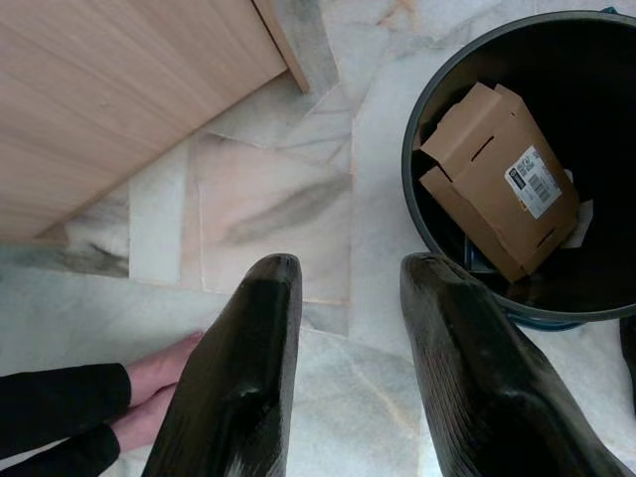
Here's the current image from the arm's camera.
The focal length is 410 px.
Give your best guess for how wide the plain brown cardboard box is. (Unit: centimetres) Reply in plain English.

Around 15.4 cm across.

